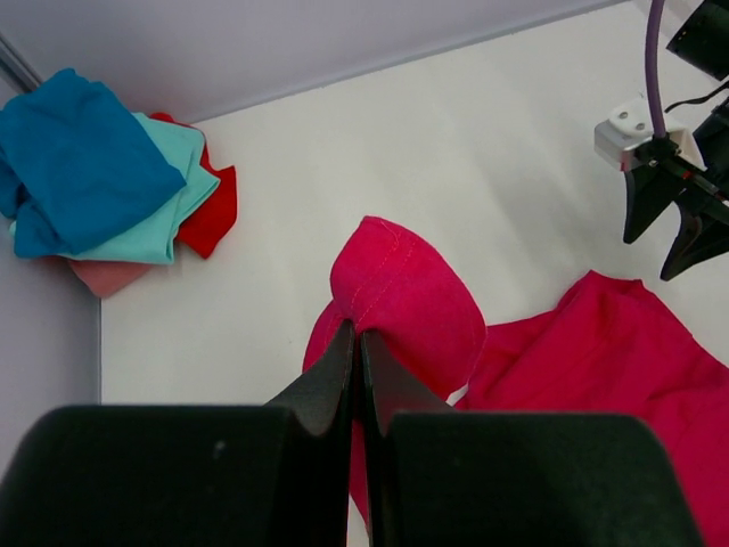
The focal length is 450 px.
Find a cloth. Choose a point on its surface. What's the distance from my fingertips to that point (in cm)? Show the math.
Where the fingertips would meet: at (355, 331), depth ≈ 14.9 cm
Cloth: at (84, 176), depth ≈ 50.4 cm
Ahead = object depth - fingertip depth = 50.4 - 14.9 = 35.5 cm
Right of the fingertips ≈ -31.7 cm
Down from the fingertips ≈ -13.2 cm
Distance = √(ahead² + right² + down²) = √(35.5² + (-31.7)² + (-13.2)²) = 49.4 cm
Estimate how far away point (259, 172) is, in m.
0.66
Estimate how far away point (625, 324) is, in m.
0.47
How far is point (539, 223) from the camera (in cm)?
56.8
